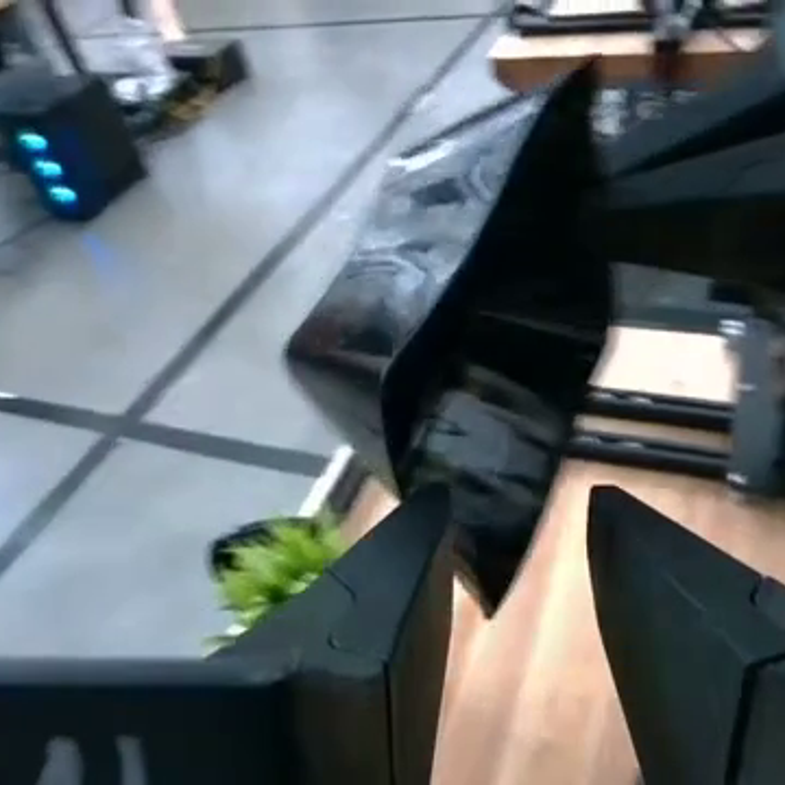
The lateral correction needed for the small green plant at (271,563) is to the left.
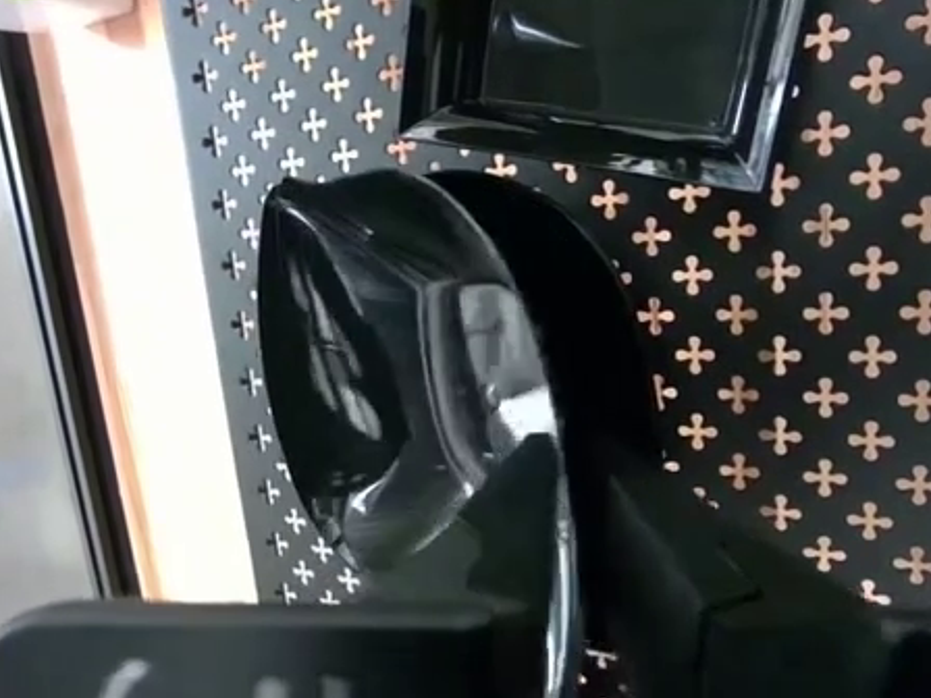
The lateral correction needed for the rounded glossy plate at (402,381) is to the left.
